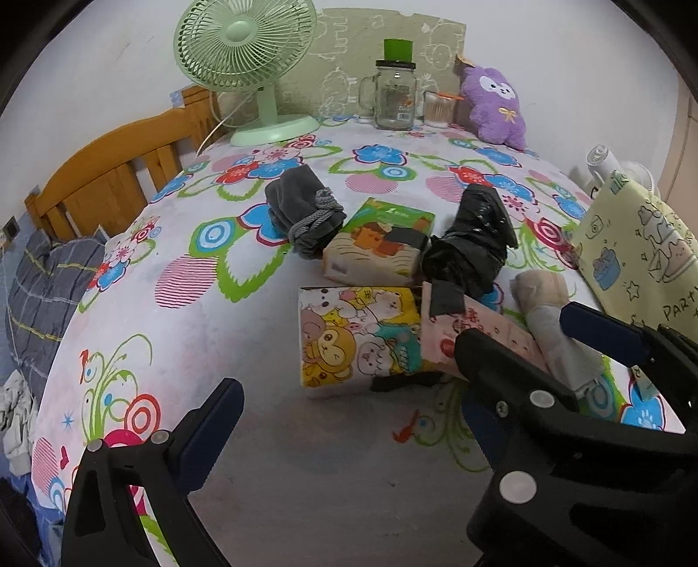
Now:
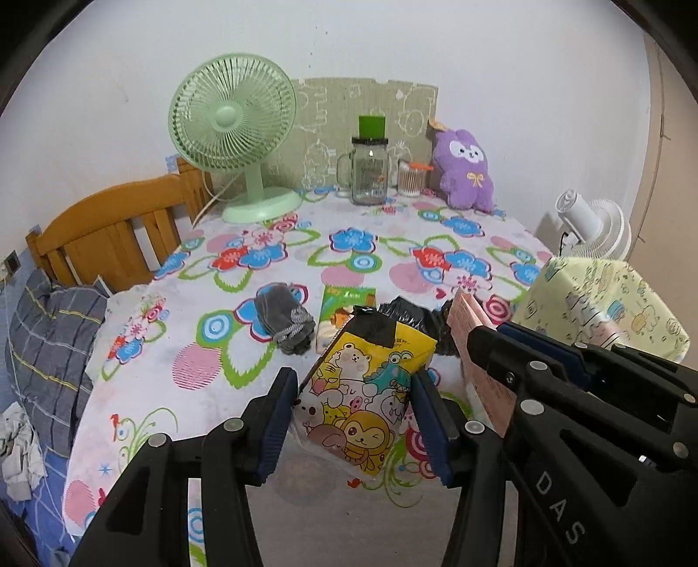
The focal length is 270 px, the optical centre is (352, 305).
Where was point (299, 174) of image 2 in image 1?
[316, 102]
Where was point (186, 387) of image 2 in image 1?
[169, 306]
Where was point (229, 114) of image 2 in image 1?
[241, 28]
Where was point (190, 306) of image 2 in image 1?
[186, 220]
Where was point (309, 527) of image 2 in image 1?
[333, 508]
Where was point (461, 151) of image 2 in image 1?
[492, 86]
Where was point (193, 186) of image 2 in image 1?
[200, 117]
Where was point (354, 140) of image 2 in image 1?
[379, 62]
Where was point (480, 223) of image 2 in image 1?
[514, 156]
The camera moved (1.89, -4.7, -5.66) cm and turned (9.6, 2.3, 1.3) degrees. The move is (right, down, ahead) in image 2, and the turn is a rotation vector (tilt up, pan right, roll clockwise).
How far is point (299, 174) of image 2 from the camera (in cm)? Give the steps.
Same point in image 1: (316, 102)
Lens distortion: too large to triangulate
Estimated depth ≈ 59.2 cm
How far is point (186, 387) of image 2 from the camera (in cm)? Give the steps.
Same point in image 1: (169, 306)
Lens distortion: too large to triangulate
Estimated depth ≈ 20.8 cm
